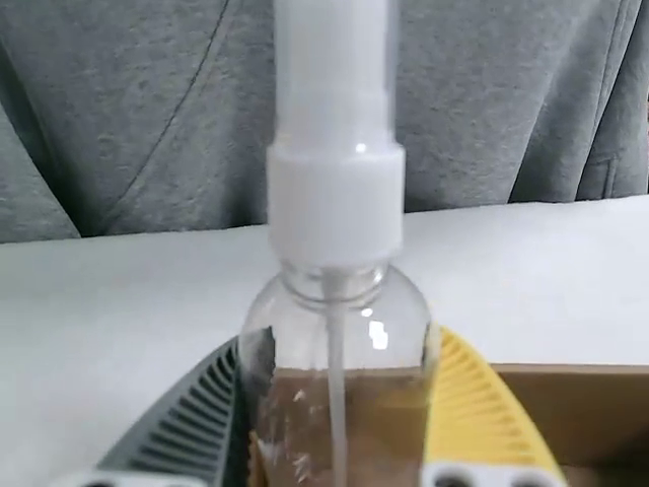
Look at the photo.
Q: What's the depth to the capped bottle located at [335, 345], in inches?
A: roughly 3.5 in
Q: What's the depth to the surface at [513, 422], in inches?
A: roughly 3.4 in
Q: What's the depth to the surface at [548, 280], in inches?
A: roughly 11.9 in
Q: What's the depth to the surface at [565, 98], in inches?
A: roughly 12.3 in
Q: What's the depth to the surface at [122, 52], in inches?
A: roughly 8.9 in
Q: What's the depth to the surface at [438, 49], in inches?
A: roughly 10.5 in
